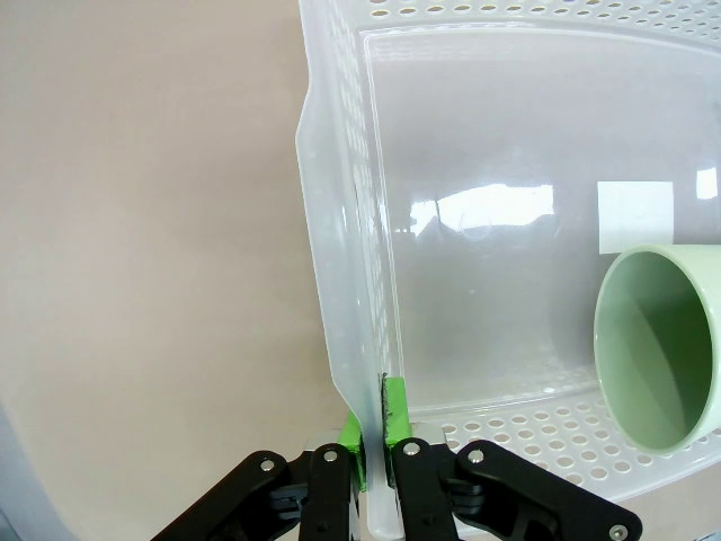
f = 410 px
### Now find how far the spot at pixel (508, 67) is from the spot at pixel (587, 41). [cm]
4.9 cm

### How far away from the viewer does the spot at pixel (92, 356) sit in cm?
24.0 cm

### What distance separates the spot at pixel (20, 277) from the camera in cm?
23.5 cm

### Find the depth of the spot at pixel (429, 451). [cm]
10.3 cm

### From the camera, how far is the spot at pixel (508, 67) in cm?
16.9 cm

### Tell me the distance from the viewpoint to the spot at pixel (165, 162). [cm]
20.0 cm

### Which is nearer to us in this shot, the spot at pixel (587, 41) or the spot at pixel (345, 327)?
The spot at pixel (345, 327)

